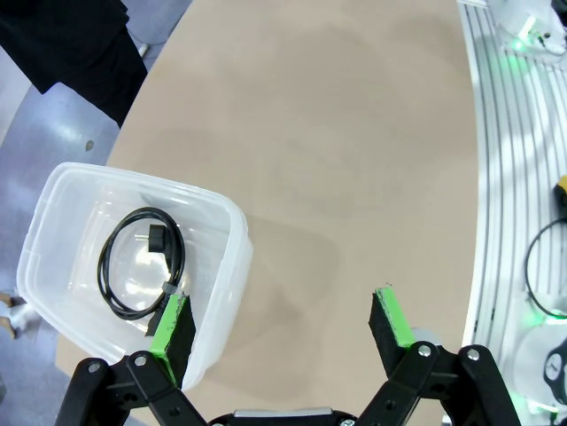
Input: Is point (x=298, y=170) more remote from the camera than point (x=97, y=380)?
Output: Yes
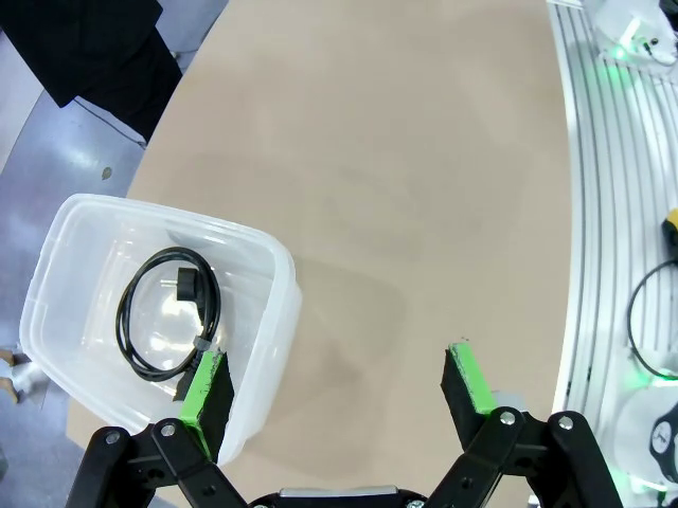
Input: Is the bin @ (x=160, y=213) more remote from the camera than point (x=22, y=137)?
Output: No
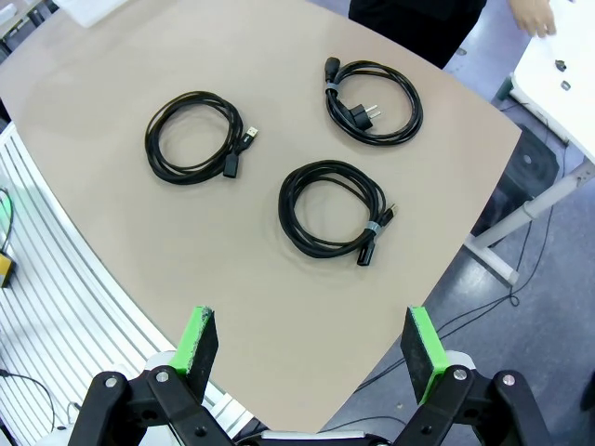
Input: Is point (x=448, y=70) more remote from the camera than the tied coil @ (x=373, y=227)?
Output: Yes
